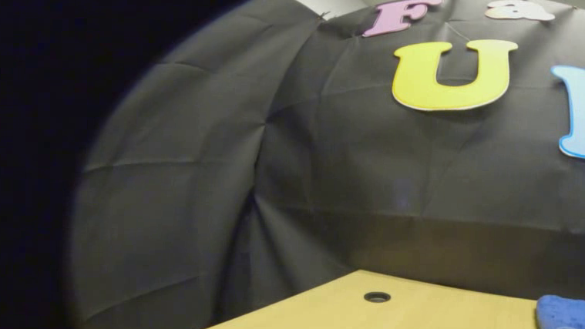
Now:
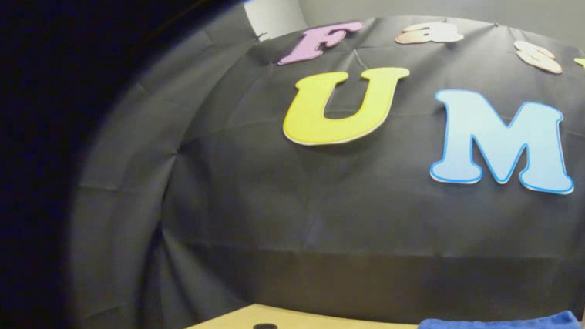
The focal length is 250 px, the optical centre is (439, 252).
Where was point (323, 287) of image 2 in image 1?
[442, 256]
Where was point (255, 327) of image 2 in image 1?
[365, 296]
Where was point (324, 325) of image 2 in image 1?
[441, 295]
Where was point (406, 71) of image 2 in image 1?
[513, 44]
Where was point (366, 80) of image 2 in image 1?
[474, 50]
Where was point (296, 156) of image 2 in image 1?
[411, 122]
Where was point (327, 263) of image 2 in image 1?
[449, 232]
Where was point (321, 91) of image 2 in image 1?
[426, 59]
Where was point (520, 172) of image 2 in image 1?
out of view
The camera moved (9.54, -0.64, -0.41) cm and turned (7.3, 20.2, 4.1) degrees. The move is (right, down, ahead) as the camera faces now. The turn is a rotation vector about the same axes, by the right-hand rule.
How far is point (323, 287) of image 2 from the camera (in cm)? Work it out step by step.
Same point in image 1: (442, 256)
Lens distortion: too large to triangulate
Estimated depth ≈ 59.9 cm
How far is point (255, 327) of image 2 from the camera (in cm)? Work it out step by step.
Same point in image 1: (365, 296)
Lens distortion: too large to triangulate
Estimated depth ≈ 43.3 cm
